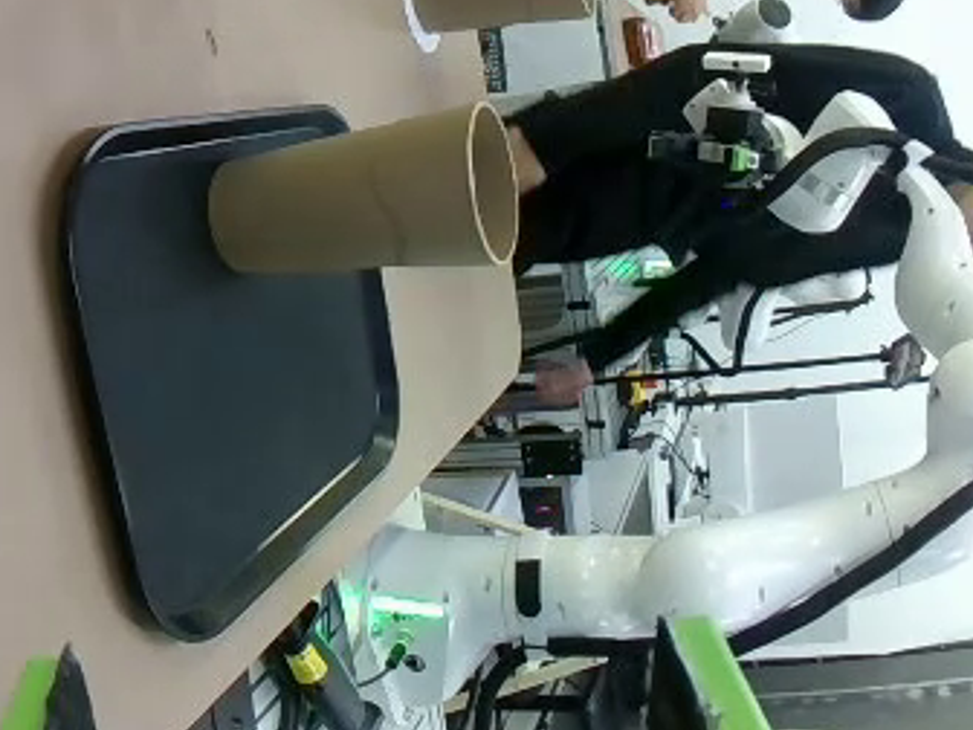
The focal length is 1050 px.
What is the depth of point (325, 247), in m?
0.554
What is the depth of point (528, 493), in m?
2.904
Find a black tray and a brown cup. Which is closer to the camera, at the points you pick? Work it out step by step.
Black tray: pixel (238, 392), depth ~ 59.3 cm
Brown cup: pixel (412, 192), depth ~ 52.0 cm
Depths: 52.0 < 59.3
Answer: brown cup
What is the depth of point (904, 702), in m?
3.841
